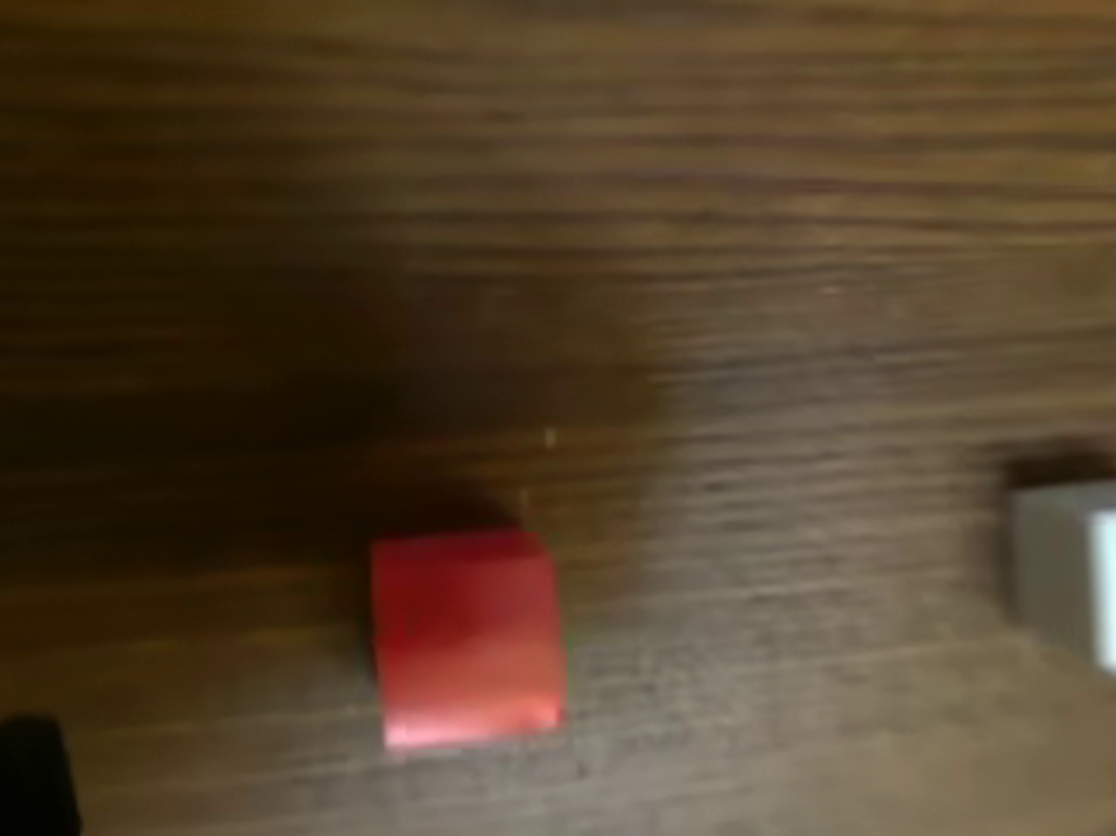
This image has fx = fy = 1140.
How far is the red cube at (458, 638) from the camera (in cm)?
16.7
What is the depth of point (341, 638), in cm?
18.5
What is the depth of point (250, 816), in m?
0.18
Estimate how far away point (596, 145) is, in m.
0.19
